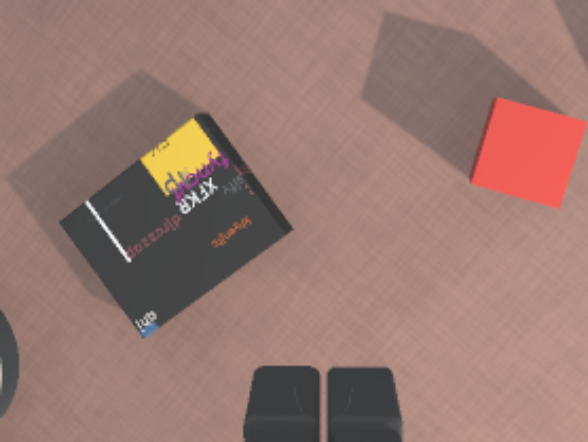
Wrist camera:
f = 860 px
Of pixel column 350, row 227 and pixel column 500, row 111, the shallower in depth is pixel column 500, row 111.
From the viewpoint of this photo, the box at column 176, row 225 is 15 inches away.
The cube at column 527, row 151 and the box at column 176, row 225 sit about 6 inches from each other.
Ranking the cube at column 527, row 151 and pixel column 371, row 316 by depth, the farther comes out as pixel column 371, row 316.
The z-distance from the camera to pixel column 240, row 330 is 16 inches.
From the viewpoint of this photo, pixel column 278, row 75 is 15 inches away.
